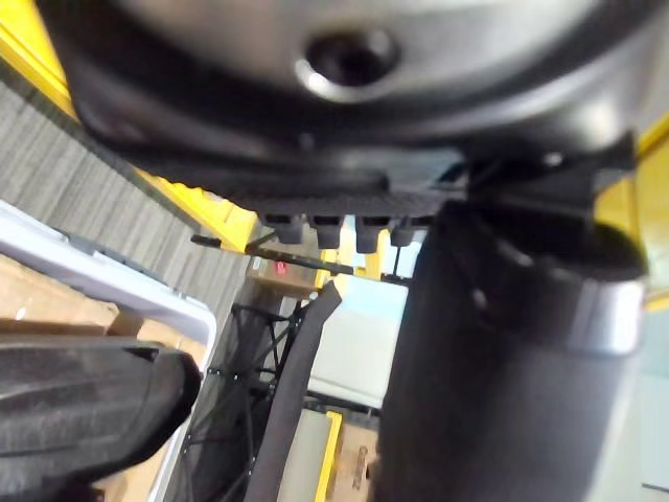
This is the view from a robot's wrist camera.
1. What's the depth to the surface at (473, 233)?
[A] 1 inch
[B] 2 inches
[B]
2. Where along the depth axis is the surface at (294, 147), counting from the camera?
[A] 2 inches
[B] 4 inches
[A]
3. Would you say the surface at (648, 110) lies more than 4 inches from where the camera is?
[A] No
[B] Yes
[A]
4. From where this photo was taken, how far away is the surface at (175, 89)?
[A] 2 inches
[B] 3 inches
[A]
